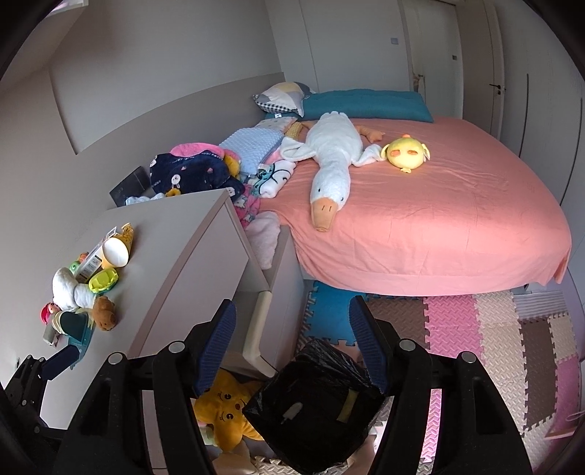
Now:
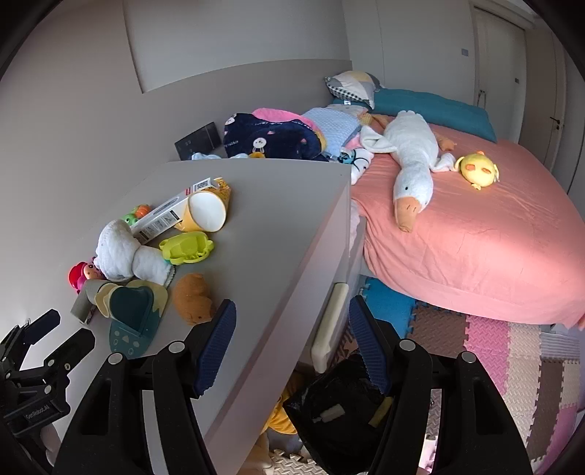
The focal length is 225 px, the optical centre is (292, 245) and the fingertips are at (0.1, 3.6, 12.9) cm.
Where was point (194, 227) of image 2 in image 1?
[108, 265]
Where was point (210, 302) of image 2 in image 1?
[111, 313]
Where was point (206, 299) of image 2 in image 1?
[108, 312]
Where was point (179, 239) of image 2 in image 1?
[97, 275]
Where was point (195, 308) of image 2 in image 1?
[101, 318]
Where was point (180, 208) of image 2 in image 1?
[100, 252]
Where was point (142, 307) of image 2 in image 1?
[82, 325]
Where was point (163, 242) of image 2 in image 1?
[90, 279]
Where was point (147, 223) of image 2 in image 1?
[83, 267]
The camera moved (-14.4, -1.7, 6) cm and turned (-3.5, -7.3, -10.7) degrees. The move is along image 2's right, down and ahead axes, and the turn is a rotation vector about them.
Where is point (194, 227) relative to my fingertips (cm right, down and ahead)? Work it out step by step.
In image 1: (108, 265)
Lens distortion: too large to triangulate
Depth by eye ≈ 25.0 cm
Right of the camera ≈ -11.7 cm
Down from the camera ≈ -2.2 cm
From the fingertips = (right, down, depth) − fingertips = (-11.7, -2.2, 25.0) − (0.1, 3.6, 12.9) = (-11.8, -5.8, 12.1) cm
Is that point where the fingertips would close? no
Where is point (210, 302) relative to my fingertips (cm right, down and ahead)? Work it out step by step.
In image 1: (111, 313)
Lens distortion: too large to triangulate
Depth by eye ≈ 17.8 cm
Right of the camera ≈ -7.0 cm
Down from the camera ≈ 4.8 cm
From the fingertips = (right, down, depth) − fingertips = (-7.0, 4.8, 17.8) − (0.1, 3.6, 12.9) = (-7.1, 1.2, 4.9) cm
Is that point where the fingertips would close? no
